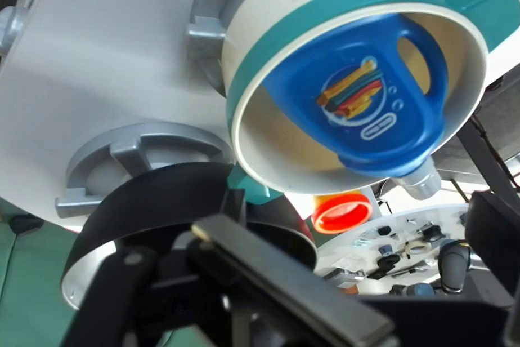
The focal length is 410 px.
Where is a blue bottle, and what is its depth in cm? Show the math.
Pixel: (342, 87)
Endpoints: (321, 143), (430, 34)
Span in pixels = sqrt((430 - 321)**2 + (143 - 34)**2) = 154 px
Actual span ~ 6.6 cm
Depth = focal length * actual span / span in pixels = 410 * 6.6 / 154 = 17.6 cm
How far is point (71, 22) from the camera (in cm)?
21.3
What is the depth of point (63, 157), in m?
0.288
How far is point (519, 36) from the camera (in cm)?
30.0
